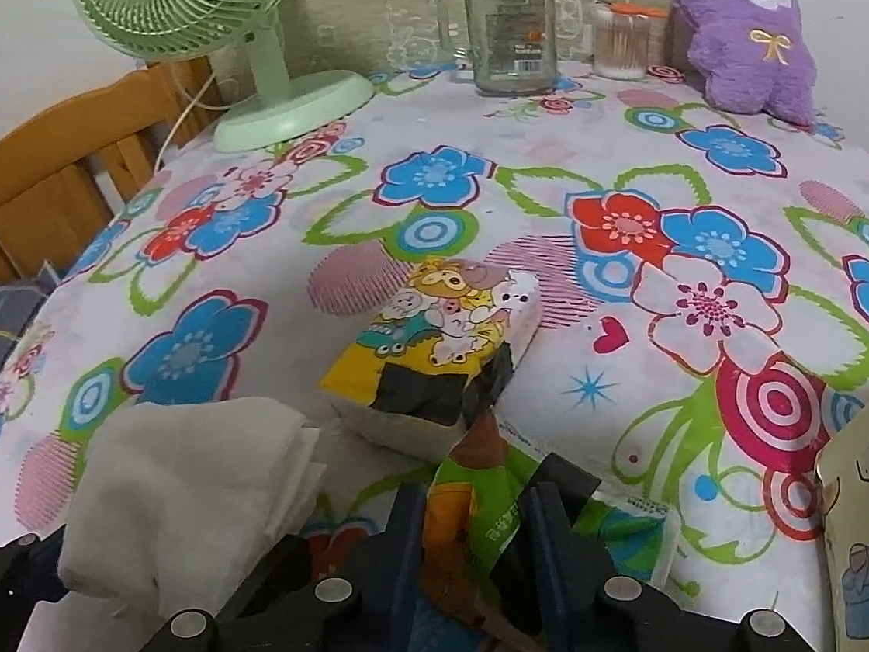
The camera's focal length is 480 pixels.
How far off is the yellow cartoon tissue pack seen at (439, 352) from the purple plush toy seen at (749, 51)? -> About 39.8 cm, straight-line.
From the image, estimate how long the yellow cartoon tissue pack seen at (439, 352) really is. -> It comes to about 8.1 cm.
Along the viewing direction, how far away is the yellow cartoon tissue pack seen at (439, 352)? -> I'd say 15.5 cm.
